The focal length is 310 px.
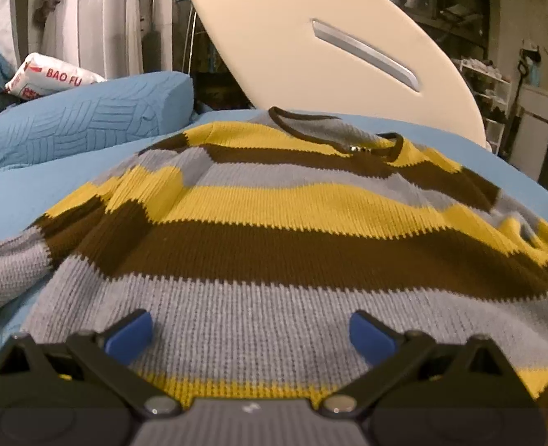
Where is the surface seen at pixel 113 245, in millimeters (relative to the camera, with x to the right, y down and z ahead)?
(-112, 14, 194)

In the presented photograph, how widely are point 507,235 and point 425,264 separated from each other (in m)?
0.116

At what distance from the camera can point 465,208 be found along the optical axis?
0.861ft

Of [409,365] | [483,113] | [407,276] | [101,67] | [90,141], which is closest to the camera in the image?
[409,365]

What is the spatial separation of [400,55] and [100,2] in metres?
1.202

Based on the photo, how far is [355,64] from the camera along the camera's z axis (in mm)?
792

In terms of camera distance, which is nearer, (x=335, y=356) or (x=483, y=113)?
(x=335, y=356)

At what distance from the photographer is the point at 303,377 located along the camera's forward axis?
13.3 centimetres

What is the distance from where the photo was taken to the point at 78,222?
0.222 meters

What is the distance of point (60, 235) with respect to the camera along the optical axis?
205 mm

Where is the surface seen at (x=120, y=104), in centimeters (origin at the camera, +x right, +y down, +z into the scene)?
(-33.0, -26.5, 57.6)

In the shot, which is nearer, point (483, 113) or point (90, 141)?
point (90, 141)

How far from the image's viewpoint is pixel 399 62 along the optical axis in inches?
30.72

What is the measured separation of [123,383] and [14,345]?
0.041 m

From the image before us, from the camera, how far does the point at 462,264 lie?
0.203m

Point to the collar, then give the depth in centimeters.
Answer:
(338, 134), 46.5 centimeters

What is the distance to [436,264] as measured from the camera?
21.1 centimetres

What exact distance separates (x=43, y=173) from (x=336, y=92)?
780mm
